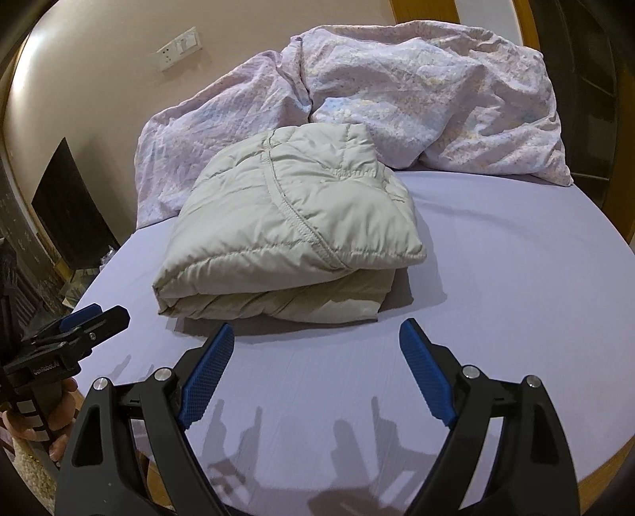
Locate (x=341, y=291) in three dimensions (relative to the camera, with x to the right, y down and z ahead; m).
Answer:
(0.022, 0.031, 0.219)

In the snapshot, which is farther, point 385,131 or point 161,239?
point 161,239

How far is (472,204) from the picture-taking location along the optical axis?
0.318m

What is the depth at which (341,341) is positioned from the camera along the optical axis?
215 millimetres

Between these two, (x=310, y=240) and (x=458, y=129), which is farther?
(x=458, y=129)

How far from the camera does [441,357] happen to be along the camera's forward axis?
0.262ft

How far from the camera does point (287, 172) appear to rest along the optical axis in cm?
25.2

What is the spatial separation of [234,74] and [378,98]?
0.335 meters

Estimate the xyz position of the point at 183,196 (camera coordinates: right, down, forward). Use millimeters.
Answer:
(-335, -153, 540)

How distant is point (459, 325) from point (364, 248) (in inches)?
4.64

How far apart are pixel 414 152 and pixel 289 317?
0.373m

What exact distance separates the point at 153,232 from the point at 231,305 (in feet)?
1.567

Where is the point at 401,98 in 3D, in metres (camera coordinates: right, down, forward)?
(0.158, -0.294, 0.364)

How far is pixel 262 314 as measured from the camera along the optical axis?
0.261 meters

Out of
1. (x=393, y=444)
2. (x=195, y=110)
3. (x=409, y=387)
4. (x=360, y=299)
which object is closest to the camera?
(x=393, y=444)

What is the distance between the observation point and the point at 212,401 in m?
0.189

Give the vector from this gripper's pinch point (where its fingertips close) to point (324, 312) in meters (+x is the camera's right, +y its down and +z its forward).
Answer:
(0.006, 0.013, 0.091)

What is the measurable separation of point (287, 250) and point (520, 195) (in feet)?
1.370

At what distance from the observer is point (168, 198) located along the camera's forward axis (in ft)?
1.788

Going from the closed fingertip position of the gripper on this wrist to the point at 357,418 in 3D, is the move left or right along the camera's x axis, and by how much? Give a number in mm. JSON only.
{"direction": "right", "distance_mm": 30}

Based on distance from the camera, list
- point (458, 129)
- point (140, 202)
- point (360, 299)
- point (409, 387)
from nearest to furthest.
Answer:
1. point (409, 387)
2. point (360, 299)
3. point (458, 129)
4. point (140, 202)

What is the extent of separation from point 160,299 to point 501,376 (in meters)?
0.344

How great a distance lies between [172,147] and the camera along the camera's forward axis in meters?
0.504

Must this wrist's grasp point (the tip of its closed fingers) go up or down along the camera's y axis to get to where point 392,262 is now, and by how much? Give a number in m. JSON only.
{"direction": "up", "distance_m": 0.032}

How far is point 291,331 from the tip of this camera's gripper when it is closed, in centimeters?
11.7

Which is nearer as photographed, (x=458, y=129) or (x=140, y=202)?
(x=458, y=129)

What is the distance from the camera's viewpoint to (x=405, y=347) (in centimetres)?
10.6
